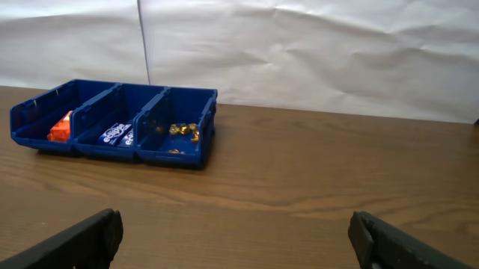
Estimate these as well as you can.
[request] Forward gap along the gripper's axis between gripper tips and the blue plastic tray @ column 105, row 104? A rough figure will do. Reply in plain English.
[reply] For the fingertips to be even with the blue plastic tray @ column 105, row 104, the arm must advance 331 millimeters.
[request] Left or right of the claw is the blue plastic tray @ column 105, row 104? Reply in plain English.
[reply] The lateral correction needed for the blue plastic tray @ column 105, row 104 is to the left.
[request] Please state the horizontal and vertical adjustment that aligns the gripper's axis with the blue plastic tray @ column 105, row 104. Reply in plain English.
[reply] The in-plane displacement from the gripper axis to the blue plastic tray @ column 105, row 104 amounts to 241 millimeters left and 80 millimeters down.
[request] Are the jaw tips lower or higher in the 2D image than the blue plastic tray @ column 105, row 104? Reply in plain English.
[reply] The jaw tips are lower in the 2D image.
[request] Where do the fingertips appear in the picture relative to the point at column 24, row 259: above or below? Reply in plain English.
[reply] The fingertips appear above the point at column 24, row 259 in the picture.
